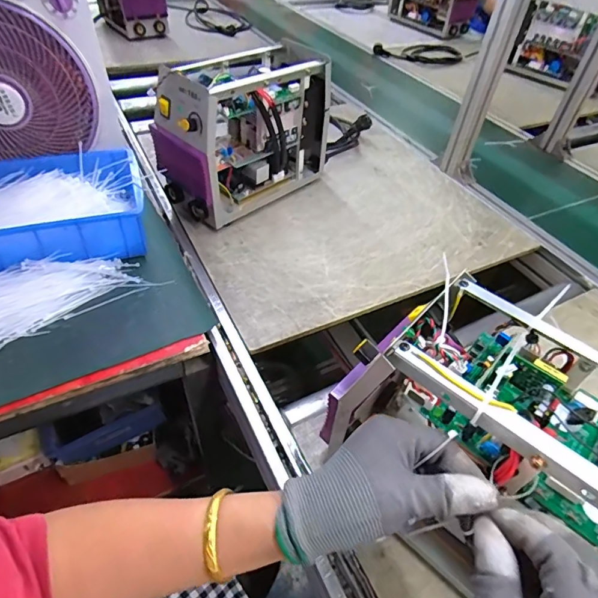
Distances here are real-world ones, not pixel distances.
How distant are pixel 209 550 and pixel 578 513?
0.820ft

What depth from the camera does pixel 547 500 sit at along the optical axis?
289mm

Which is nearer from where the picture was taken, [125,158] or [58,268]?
[58,268]

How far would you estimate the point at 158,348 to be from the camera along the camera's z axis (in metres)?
0.554

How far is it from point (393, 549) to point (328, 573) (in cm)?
7.1

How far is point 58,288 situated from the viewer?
58.7 cm

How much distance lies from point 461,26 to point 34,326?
1.959 metres

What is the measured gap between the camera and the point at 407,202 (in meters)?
0.882

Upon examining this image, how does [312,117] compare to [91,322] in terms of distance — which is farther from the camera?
[312,117]

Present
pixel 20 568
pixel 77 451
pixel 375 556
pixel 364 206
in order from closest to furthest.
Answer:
pixel 20 568 < pixel 375 556 < pixel 77 451 < pixel 364 206

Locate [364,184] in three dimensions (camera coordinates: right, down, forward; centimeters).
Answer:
(14.3, -25.0, 91.6)

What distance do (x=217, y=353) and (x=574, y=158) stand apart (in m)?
1.038

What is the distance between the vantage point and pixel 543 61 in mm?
1424

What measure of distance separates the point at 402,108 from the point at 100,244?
1.421 metres

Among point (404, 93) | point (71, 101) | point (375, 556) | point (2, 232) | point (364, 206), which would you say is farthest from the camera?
point (404, 93)

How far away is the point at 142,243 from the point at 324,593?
520 millimetres

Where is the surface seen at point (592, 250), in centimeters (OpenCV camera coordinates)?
(55.4, -9.1, 79.0)

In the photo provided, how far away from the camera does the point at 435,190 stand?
0.910 m

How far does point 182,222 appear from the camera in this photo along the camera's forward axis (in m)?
0.789

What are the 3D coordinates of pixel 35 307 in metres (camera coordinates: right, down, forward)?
(-0.354, 0.011, 0.564)

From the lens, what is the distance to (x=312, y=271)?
70.5 centimetres

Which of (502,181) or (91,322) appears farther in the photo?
(502,181)

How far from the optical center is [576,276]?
0.758m
